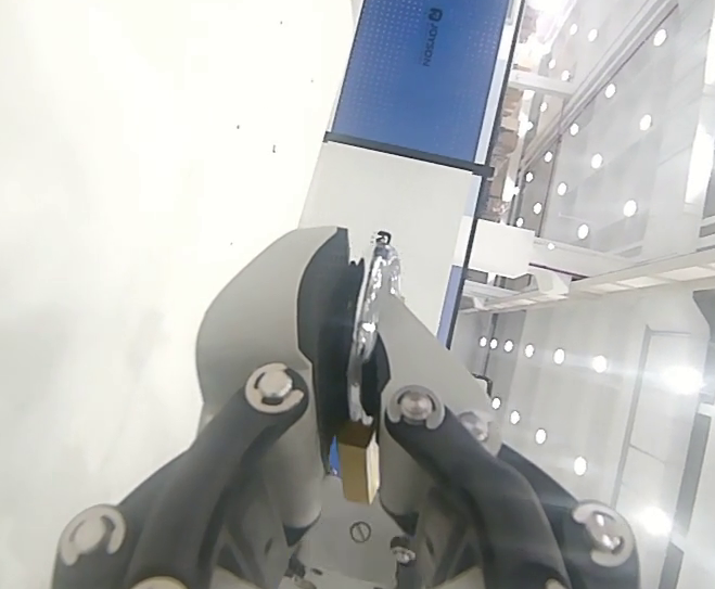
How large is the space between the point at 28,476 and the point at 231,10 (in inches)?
11.01

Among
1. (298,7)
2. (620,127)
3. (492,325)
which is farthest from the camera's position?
(492,325)

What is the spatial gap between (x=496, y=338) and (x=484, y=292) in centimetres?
86.1

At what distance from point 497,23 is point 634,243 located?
14.223ft

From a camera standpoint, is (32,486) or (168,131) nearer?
(32,486)

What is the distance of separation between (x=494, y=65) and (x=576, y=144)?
5035 mm

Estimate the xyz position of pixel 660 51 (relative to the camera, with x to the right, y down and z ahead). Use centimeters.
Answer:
(359.6, -288.2, 592.1)

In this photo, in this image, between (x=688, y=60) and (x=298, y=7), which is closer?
(x=298, y=7)

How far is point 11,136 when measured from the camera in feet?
0.560

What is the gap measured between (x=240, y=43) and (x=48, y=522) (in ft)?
1.000

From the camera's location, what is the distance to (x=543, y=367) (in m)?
8.041

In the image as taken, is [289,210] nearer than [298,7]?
No

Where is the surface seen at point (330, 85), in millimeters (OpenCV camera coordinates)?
(-33, -258, 630)

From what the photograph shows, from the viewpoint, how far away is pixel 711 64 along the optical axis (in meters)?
5.216

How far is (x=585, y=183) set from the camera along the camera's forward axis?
7.453 metres

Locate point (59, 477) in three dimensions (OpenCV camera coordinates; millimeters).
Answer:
(-153, 94, 264)

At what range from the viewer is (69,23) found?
0.183m

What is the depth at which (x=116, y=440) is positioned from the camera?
1.045 feet

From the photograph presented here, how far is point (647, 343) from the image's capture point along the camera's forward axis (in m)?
6.336

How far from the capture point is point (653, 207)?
20.089ft

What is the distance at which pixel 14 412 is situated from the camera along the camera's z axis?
0.699ft

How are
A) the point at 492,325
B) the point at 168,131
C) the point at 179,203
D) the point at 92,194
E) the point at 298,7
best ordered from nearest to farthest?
the point at 92,194, the point at 168,131, the point at 179,203, the point at 298,7, the point at 492,325

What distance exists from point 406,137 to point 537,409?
5.978m
